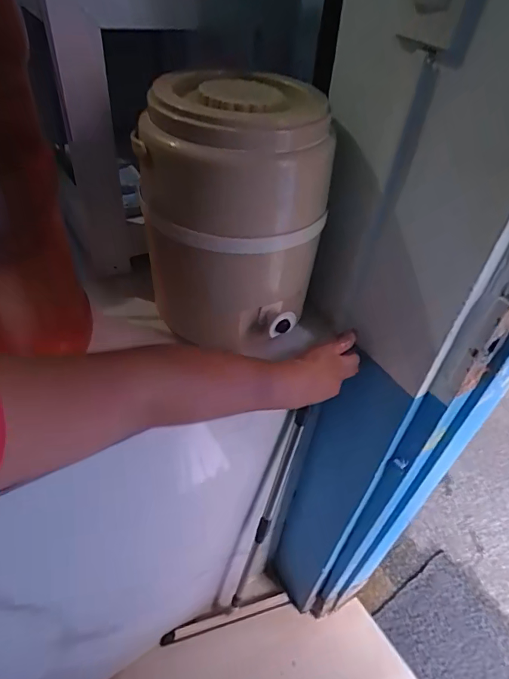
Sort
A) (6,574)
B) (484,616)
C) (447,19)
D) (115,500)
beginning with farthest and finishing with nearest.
(484,616), (115,500), (6,574), (447,19)

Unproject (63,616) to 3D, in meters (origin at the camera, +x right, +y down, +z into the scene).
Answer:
(-0.289, 0.419, 0.660)

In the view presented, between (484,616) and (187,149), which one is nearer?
(187,149)

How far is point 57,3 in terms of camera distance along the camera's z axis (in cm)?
48.4

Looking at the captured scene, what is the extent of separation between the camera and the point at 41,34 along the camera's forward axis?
419 mm

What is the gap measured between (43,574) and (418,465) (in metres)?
0.538

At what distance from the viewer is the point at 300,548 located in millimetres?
994

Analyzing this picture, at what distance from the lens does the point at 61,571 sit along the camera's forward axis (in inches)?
23.30

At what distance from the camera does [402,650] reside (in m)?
1.209

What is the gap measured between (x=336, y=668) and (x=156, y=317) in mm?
1000

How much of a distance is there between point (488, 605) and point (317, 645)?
59.0 centimetres

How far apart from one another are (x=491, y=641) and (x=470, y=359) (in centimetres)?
119.9

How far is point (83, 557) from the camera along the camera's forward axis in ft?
2.003

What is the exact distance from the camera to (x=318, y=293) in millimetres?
634

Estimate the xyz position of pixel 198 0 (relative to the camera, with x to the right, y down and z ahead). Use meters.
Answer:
(-0.058, -0.350, 0.451)

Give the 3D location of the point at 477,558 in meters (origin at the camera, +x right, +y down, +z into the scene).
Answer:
(0.718, 0.707, 1.407)

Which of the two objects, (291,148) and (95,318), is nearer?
(291,148)

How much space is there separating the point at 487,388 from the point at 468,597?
1119mm

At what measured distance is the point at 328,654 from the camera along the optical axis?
1071 millimetres

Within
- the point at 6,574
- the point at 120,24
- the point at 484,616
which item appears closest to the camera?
the point at 120,24

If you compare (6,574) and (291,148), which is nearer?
(291,148)

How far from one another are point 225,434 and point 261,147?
0.402 meters

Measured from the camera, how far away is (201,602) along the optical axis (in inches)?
38.99
